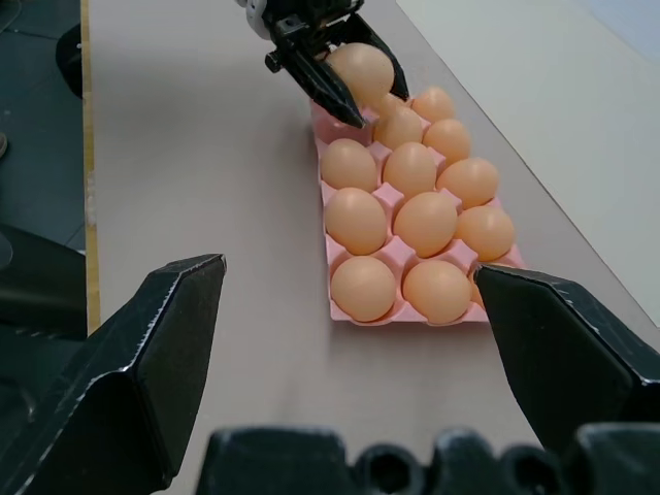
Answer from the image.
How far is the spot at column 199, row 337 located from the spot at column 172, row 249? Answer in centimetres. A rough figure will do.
21 cm.
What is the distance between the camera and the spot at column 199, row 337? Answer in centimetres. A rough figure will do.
8 cm.
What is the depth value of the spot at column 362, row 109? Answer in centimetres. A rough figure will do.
32 cm.
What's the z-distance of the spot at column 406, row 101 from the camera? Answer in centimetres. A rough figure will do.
37 cm.
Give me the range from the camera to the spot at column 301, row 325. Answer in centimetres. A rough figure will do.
25 cm.
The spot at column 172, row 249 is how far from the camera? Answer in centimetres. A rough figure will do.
27 cm.
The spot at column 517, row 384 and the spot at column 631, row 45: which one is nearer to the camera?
The spot at column 517, row 384.
